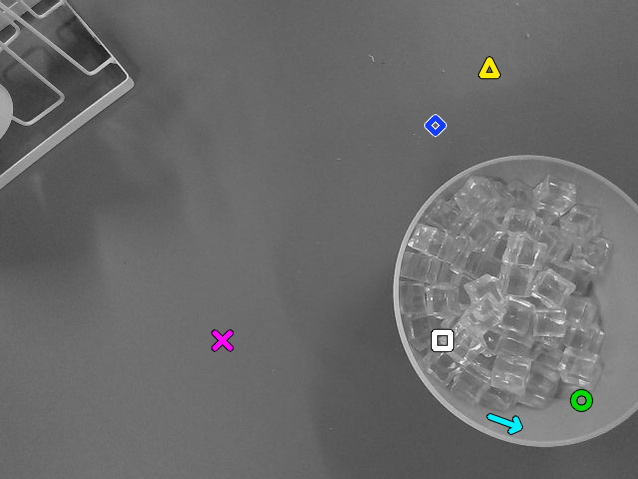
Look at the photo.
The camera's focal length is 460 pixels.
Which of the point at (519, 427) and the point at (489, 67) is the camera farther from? The farther one is the point at (489, 67).
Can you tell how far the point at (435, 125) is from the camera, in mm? I'd estimate 437 mm.
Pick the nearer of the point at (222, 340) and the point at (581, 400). Should be the point at (581, 400).
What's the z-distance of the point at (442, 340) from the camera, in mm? Maybe 352 mm.
